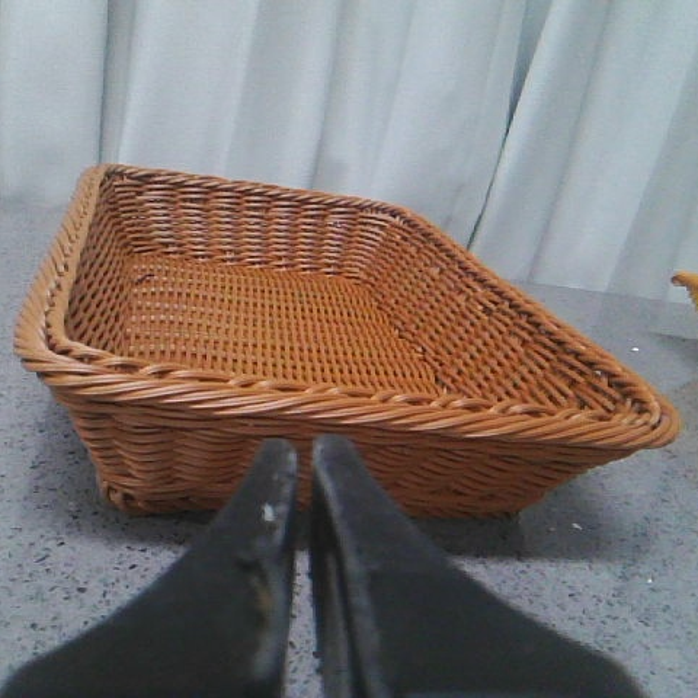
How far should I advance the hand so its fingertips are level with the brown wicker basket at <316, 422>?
The brown wicker basket at <316, 422>: 0.10 m.
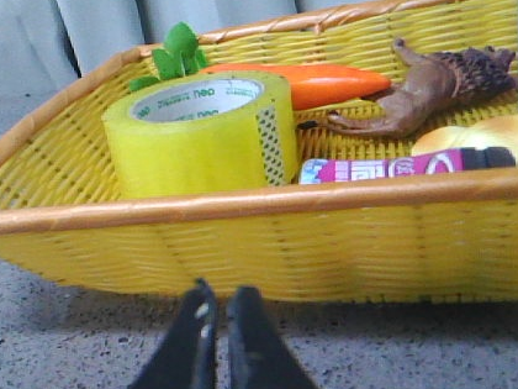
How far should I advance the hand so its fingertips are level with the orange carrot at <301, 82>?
The orange carrot at <301, 82>: 0.27 m.
